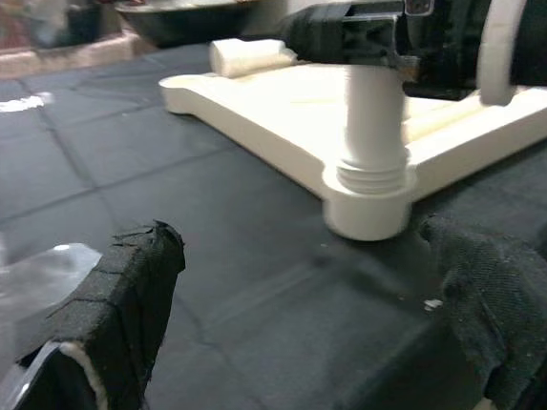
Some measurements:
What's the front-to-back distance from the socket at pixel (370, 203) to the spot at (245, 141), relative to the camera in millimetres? 132
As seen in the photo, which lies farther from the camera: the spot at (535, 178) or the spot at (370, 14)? spot at (535, 178)
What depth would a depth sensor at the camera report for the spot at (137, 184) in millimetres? 315
